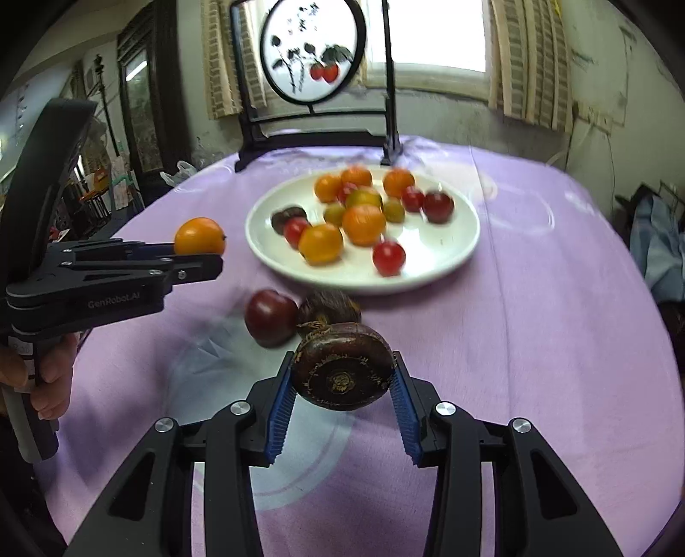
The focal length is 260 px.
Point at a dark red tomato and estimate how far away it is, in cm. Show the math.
Position in the image: (388, 254)
Edge pixels: (373, 262), (405, 254)
Span in the image = sqrt((405 - 373)^2 + (262 - 254)^2) = 33 px
Real span: about 2.8 cm
Distance = focal length * real span / span in the image = 260 * 2.8 / 33 = 22.1 cm
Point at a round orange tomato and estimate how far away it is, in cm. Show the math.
Position in the image: (362, 221)
Edge pixels: (342, 225), (385, 225)
Span in the image = 385 - 342 = 43 px
Real span: about 4.3 cm
Distance = focal length * real span / span in the image = 260 * 4.3 / 43 = 26.0 cm
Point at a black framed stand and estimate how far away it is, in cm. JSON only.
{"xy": [257, 144], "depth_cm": 55.1}
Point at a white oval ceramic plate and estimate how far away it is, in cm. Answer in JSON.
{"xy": [436, 248], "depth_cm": 26.0}
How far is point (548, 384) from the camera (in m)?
0.145
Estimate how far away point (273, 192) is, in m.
0.321
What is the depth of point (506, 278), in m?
0.227
